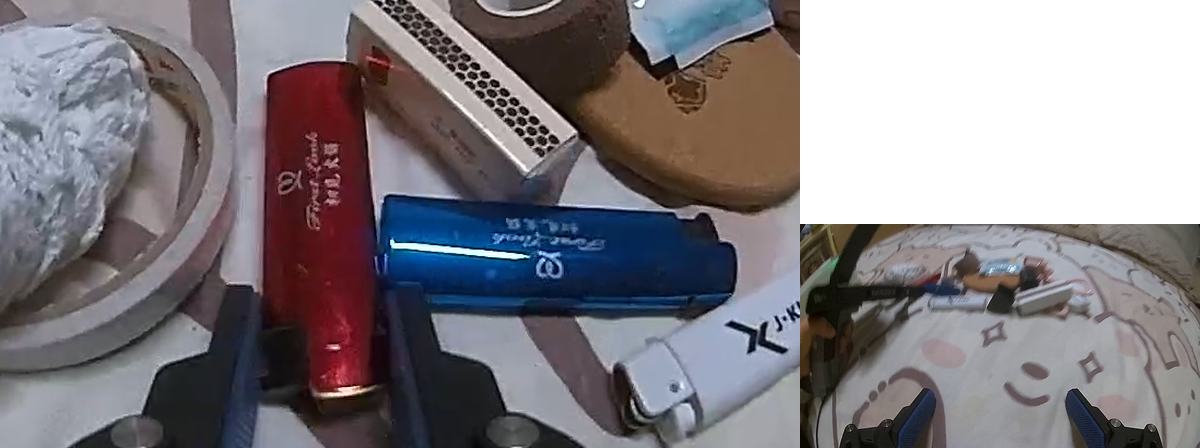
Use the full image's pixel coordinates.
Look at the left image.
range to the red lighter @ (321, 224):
12.8 cm
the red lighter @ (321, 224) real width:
2.2 cm
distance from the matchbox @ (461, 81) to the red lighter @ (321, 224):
4.3 cm
